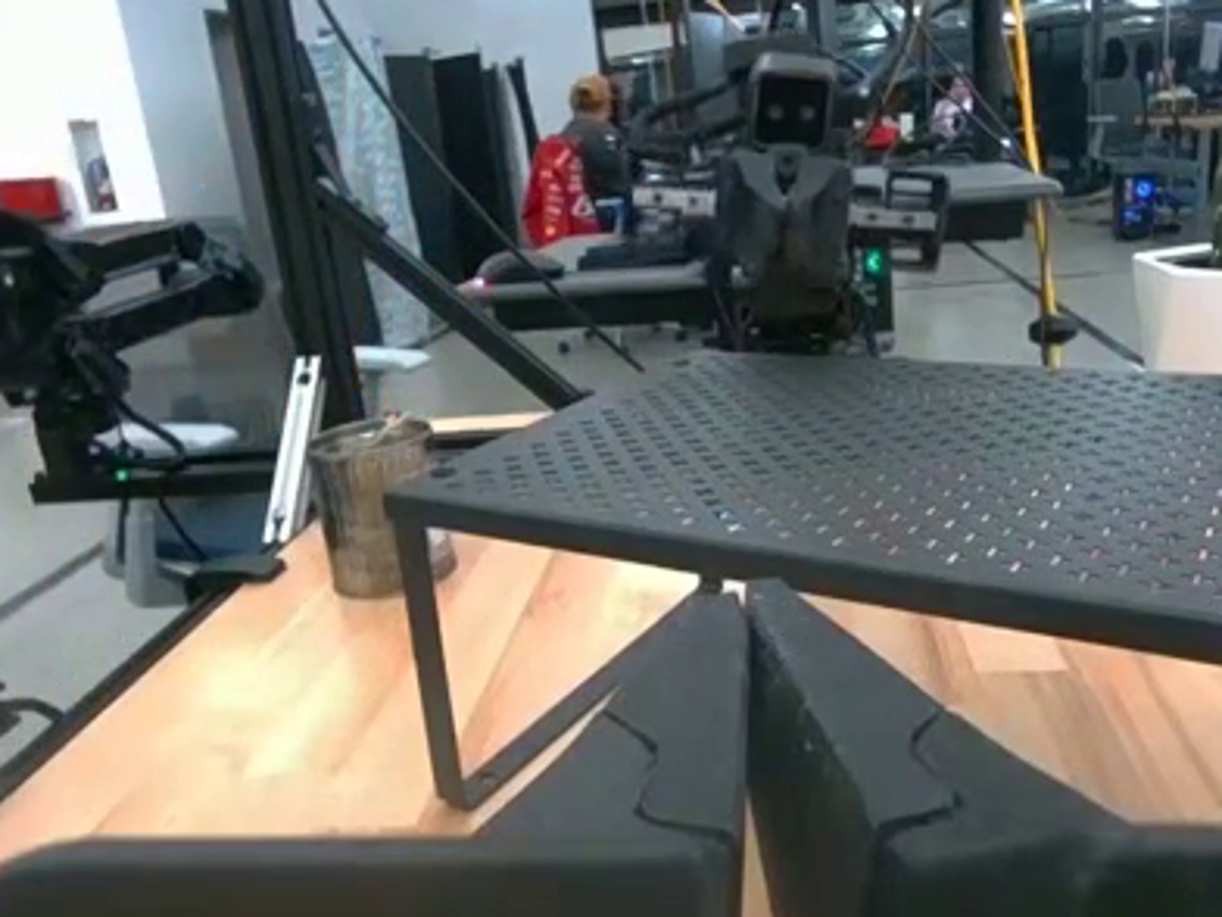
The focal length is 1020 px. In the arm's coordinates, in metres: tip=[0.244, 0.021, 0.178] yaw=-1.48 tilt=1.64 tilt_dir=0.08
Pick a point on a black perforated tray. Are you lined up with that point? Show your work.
Black perforated tray: pixel (1207, 519)
Where the gripper would land if lowered vertically: below the picture
Error right in the picture ≈ 0.135 m
Error up in the picture ≈ 0.155 m
Picture right, in the arm's axes = (cos(yaw), sin(yaw)) = (cos(-1.48), sin(-1.48)) = (0.091, -0.996)
Picture up, in the arm's axes = (-sin(yaw), cos(yaw)) = (0.996, 0.091)
Move = error right * picture right + error up * picture up = 0.135 * (0.091, -0.996) + 0.155 * (0.996, 0.091) = (0.167, -0.120) m
Goal = tip + move = (0.244, 0.021) + (0.167, -0.120) = (0.411, -0.099) m
Distance to move = sqrt(0.167^2 + (-0.120)^2) = 0.206 m
Lined up (within 0.02 m)? 0.206 >= 0.02, so no
